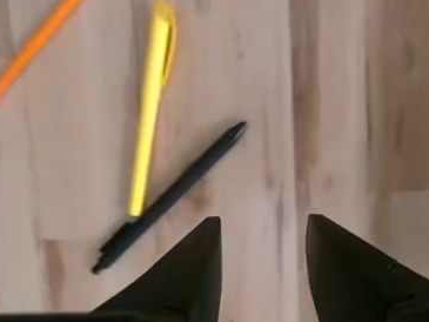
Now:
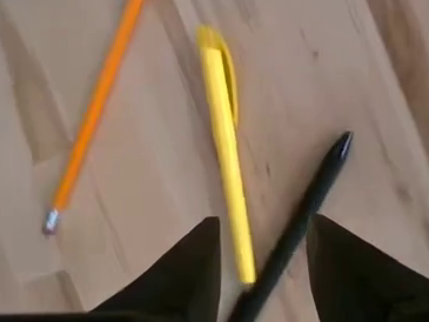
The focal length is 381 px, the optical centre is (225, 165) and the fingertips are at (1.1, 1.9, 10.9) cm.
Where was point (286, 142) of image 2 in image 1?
[196, 114]
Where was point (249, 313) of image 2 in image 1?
[127, 239]
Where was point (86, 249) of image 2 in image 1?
[2, 151]
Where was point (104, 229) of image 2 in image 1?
[23, 138]
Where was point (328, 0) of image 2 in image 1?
[263, 18]
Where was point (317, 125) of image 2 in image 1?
[224, 109]
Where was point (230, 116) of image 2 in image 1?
[160, 79]
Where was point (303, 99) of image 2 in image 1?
[219, 86]
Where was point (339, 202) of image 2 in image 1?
[222, 172]
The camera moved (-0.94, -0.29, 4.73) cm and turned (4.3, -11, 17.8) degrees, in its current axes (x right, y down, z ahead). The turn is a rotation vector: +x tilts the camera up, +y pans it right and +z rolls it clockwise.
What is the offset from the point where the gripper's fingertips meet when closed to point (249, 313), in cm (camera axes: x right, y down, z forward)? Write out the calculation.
In image 1: (127, 239)
Lens distortion: small
Without the rotation = (127, 239) rotated by (-4.3, 11, -17.8) degrees = (231, 282)
Parallax in y = 282 - 313 = -31 px
Pixels from centre = 282 - 165 = 117 px
Depth = (focal length * move down - pixels from centre * move ahead) / parallax = (381 * (-0.29) - 117 * 4.73) / (-31) = (-110.49 - 553.41) / (-31) = -663.9 / (-31) = 21.4 cm
Right of the camera = (x - centre x) * depth / focal length = (249 - 225) * 21.4 / 381 = 1.3 cm
Down from the camera = (y - centre y) * depth / focal length = (313 - 165) * 21.4 / 381 = 8.3 cm
Offset = (right, down, depth) - fingertips = (1.3, 8.3, 21.4) - (1.1, 1.9, 10.9) = (0.2, 6.4, 10.5) cm
Between the fingers? no
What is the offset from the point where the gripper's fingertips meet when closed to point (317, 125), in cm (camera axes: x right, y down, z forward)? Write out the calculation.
In image 1: (224, 109)
Lens distortion: small
Without the rotation = (224, 109) rotated by (-4.3, 11, -17.8) degrees = (284, 129)
Parallax in x = 284 - 317 = -33 px
Pixels from centre = 284 - 225 = 59 px
Depth = (focal length * move right - pixels from centre * move ahead) / parallax = (381 * (-0.94) - 59 * 4.73) / (-33) = (-358.14 - 279.07) / (-33) = -637.21 / (-33) = 19.3 cm
Right of the camera = (x - centre x) * depth / focal length = (317 - 225) * 19.3 / 381 = 4.7 cm
Down from the camera = (y - centre y) * depth / focal length = (125 - 165) * 19.3 / 381 = -2.0 cm
Offset = (right, down, depth) - fingertips = (4.7, -2.0, 19.3) - (1.1, 1.9, 10.9) = (3.6, -3.9, 8.4) cm
Between the fingers? no
